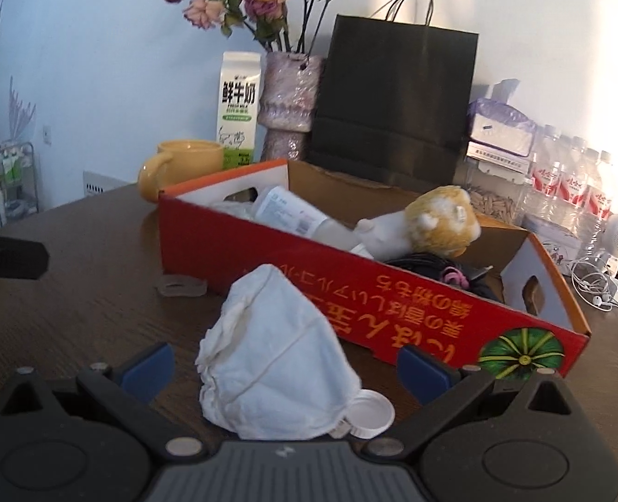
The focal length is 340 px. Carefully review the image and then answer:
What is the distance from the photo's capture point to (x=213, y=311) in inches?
9.55

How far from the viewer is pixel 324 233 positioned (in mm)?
265

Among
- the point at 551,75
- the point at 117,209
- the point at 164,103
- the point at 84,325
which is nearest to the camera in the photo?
the point at 84,325

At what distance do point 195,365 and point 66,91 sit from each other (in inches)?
57.02

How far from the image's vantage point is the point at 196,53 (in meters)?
0.754

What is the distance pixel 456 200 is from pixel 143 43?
1013 millimetres

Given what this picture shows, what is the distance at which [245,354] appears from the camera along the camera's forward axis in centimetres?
16.8

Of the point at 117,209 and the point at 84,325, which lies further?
the point at 117,209

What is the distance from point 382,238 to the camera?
315 mm

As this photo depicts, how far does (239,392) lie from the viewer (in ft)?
0.513

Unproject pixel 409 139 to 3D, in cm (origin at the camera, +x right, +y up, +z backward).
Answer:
(16.5, 18.2, -52.3)

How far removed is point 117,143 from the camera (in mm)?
980

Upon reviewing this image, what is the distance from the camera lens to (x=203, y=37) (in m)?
0.730

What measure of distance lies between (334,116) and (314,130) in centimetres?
4.6

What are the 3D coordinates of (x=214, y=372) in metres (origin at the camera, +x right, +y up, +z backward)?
(-0.049, -0.064, -0.169)

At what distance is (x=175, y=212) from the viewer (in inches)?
9.77

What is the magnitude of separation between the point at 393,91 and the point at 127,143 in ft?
2.806

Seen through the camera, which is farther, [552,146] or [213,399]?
[552,146]

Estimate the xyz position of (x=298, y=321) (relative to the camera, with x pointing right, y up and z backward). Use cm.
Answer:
(-0.5, -3.5, -16.8)

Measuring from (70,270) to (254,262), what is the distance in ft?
0.590

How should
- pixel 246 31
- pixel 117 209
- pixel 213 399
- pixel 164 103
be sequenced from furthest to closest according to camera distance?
pixel 164 103, pixel 246 31, pixel 117 209, pixel 213 399

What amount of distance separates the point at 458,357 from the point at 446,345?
0.041ft
